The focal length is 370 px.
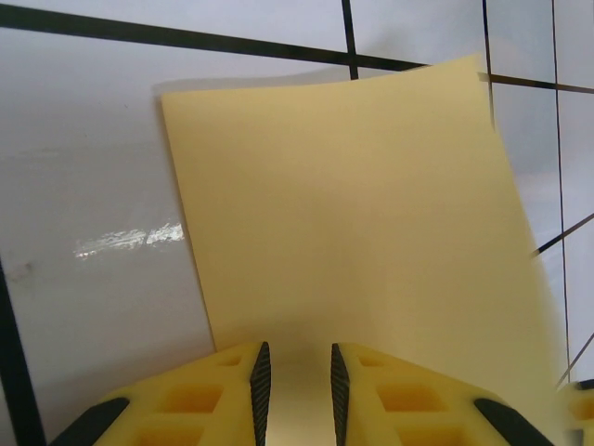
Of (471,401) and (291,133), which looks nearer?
(471,401)

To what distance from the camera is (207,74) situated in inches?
3.41

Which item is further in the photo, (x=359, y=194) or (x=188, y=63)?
(x=359, y=194)

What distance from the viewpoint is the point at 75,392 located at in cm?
7.1

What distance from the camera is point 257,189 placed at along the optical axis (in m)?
0.096

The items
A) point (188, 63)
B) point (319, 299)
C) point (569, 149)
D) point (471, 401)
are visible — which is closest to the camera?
point (471, 401)

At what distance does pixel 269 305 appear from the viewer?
0.098 metres

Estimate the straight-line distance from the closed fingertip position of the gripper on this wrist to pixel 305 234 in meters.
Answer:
0.034

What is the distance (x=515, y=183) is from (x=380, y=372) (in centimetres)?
17.2

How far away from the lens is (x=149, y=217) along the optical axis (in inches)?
3.10

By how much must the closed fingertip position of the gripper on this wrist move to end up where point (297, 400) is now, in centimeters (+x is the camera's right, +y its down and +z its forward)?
(-0.1, 1.6, 1.2)

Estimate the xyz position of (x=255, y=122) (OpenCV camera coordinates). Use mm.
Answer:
(-10, -27, 95)

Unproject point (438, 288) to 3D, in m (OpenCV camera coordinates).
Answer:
(0.059, 0.026, 0.151)

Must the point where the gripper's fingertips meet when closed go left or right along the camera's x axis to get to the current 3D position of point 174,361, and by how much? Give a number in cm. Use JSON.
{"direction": "left", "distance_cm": 2.9}

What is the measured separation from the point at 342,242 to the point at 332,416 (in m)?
0.054

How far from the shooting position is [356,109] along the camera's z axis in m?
0.119

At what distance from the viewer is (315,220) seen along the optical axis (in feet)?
0.354

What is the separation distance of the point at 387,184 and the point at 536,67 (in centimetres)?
16.3

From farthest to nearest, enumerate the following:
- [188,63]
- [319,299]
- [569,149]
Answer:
1. [569,149]
2. [319,299]
3. [188,63]

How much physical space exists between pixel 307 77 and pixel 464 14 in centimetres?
10.4

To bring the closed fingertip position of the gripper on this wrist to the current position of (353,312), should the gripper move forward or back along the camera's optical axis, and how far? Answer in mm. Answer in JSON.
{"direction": "forward", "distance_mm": 25}

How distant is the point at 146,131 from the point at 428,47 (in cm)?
11.9

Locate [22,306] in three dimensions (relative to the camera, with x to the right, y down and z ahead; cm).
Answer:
(-4.9, 1.5, 6.5)

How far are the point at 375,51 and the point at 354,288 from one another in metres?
0.080

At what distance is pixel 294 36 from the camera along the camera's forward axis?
0.103m

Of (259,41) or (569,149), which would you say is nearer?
(259,41)

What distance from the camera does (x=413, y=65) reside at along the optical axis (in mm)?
138
